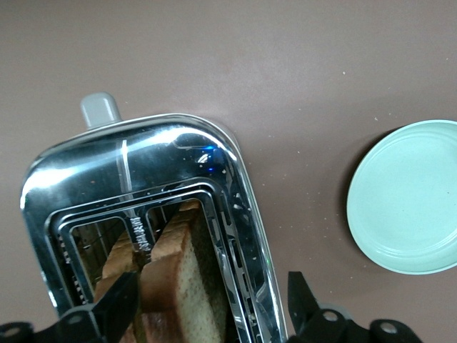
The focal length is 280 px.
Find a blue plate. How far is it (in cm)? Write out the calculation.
Position in the image: (402, 196)
Edges: (402, 128), (402, 272)
Apparent size = 272 - 128 = 144 px
True size ≈ 18.9 cm
Depth = focal length * true size / apparent size = 280 * 18.9 / 144 = 36.8 cm
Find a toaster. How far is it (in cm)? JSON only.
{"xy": [119, 178], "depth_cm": 16.9}
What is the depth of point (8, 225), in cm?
36.8
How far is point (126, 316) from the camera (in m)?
0.138
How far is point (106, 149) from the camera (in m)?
0.167
